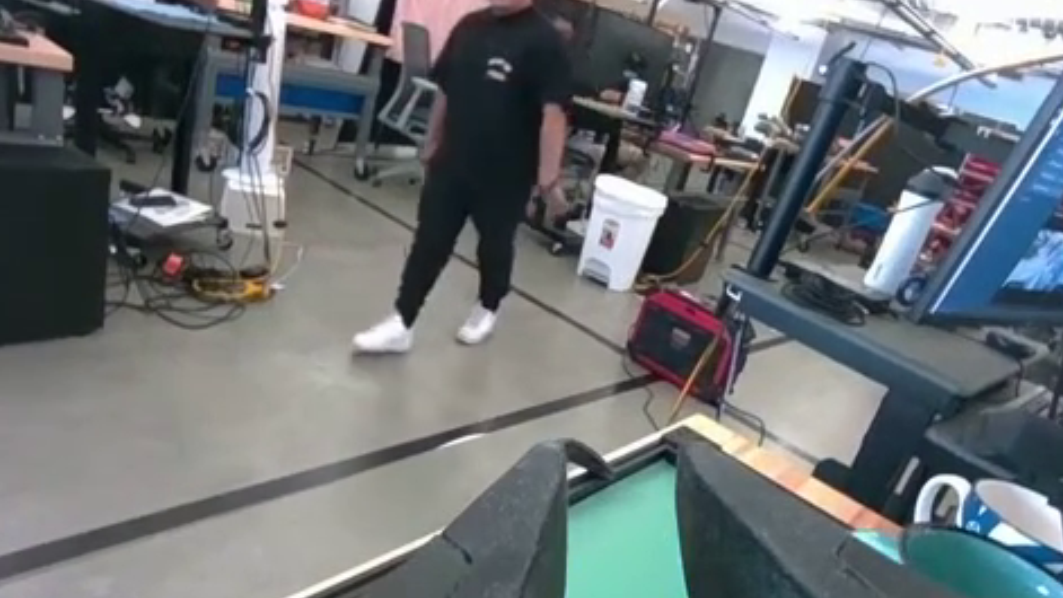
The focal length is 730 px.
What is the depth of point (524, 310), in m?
3.479
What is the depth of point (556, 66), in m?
2.401
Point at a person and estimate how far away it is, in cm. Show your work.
Position in the image: (472, 138)
Endpoints: (430, 140), (559, 178)
Size in pixels = sqrt((559 - 430)^2 + (178 - 140)^2) = 134 px
Physical size: about 47.6 cm
Distance from the camera = focal length * physical size / size in pixels = 730 * 47.6 / 134 = 259.3 cm
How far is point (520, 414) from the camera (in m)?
2.554
